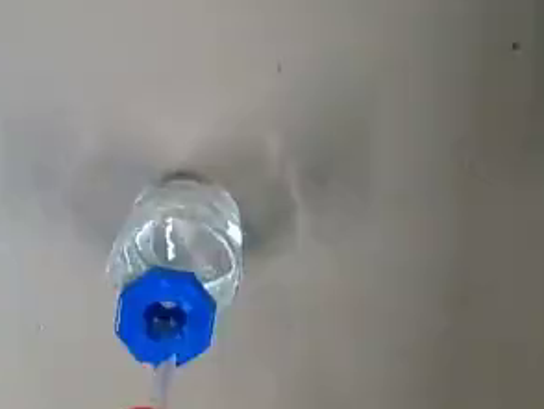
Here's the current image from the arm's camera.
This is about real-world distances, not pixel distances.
What's the distance between pixel (367, 104) and pixel (506, 145)? Answer: 65 mm
What's the distance between pixel (32, 26) and pixel (383, 45)? Answer: 157 mm
What's the distance between pixel (513, 276) and pixel (136, 237)? Answer: 185 mm
Estimate the camera's range to pixel (367, 104). Answer: 331 mm
Camera distance of pixel (136, 237)? Answer: 279 mm
How far from the camera would you say pixel (383, 45) is? Answer: 324 mm
Work out how far pixel (506, 145) is from the camera's viewpoint. Answer: 339 mm
Guess how far pixel (513, 276) is from the lens. Answer: 356 mm
